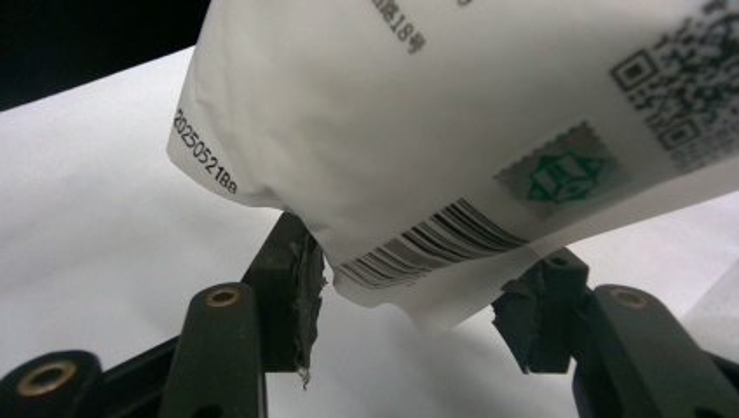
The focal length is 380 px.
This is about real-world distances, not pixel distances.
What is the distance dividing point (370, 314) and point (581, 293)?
0.086m

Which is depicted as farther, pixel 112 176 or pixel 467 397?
pixel 112 176

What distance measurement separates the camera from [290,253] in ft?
0.255

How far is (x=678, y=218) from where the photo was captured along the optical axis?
0.544 feet

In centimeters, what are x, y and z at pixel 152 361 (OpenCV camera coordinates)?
(-3.7, 2.6, 6.4)

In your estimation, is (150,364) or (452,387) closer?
(150,364)

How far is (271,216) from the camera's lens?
0.614 ft

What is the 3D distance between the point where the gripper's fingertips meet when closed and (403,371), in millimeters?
51

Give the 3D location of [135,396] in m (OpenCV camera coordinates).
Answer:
(-0.038, 0.031, 0.062)

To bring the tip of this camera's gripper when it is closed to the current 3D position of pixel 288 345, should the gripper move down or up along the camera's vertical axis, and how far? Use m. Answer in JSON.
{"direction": "down", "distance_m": 0.021}

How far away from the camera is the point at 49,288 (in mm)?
166

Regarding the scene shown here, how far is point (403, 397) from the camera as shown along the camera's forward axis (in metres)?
0.122

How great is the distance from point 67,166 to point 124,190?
2.33 inches

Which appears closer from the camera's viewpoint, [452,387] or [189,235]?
[452,387]

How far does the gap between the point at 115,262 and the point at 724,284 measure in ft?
0.826

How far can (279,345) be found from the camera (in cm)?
7.7

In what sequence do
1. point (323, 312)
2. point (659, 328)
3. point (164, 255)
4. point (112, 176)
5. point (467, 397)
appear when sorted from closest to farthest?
point (659, 328)
point (467, 397)
point (323, 312)
point (164, 255)
point (112, 176)

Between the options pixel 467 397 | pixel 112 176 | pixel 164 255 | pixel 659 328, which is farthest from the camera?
pixel 112 176

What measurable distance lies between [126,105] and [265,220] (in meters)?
0.192

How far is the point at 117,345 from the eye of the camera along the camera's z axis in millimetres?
143

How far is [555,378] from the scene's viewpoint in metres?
0.121

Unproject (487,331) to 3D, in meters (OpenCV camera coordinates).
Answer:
(0.042, 0.044, 0.135)

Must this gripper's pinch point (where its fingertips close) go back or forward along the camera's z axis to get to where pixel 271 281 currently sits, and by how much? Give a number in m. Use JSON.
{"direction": "back", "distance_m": 0.039}

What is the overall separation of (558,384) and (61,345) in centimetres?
18.1

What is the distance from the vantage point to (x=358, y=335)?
13.9cm

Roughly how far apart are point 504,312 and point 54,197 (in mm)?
246

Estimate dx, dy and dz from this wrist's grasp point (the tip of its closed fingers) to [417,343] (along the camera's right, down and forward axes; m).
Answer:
(0.008, 0.042, 0.022)
